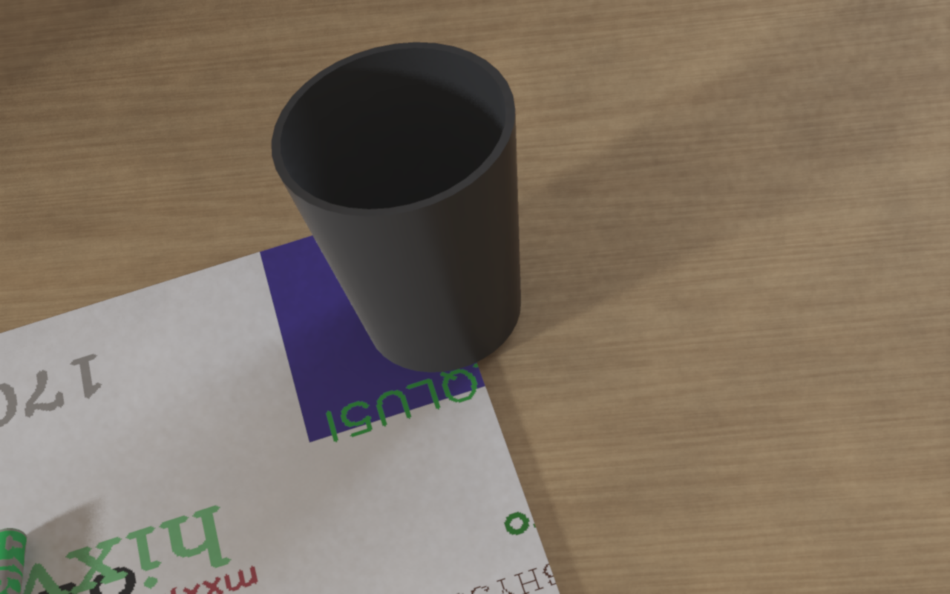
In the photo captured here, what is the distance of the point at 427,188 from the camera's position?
2.116 ft

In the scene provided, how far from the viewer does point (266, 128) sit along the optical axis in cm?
73.6

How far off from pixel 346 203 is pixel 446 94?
53 millimetres

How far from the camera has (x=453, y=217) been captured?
0.565 meters

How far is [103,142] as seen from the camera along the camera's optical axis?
0.747 metres

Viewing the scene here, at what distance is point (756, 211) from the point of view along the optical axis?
66.0cm

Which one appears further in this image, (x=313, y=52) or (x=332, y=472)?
(x=313, y=52)

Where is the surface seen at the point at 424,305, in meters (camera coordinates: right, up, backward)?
(-0.017, -0.003, -0.598)

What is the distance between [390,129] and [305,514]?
13.6 centimetres

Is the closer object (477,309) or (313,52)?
(477,309)

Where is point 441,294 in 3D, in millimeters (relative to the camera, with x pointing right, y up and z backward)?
(-11, 1, -594)

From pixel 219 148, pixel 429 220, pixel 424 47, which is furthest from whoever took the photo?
pixel 219 148

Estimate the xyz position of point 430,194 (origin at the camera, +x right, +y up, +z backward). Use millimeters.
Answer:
(-16, 37, -647)

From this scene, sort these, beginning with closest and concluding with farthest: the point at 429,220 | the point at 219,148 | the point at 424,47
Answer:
the point at 429,220
the point at 424,47
the point at 219,148

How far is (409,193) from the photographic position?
646 millimetres

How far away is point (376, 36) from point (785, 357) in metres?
0.245

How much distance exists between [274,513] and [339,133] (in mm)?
130

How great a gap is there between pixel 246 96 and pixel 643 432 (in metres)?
0.247

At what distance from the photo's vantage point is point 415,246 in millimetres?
570

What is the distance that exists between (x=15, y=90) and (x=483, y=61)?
272 millimetres

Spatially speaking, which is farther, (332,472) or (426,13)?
(426,13)

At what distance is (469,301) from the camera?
1.979 ft

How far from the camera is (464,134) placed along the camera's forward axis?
62.3cm
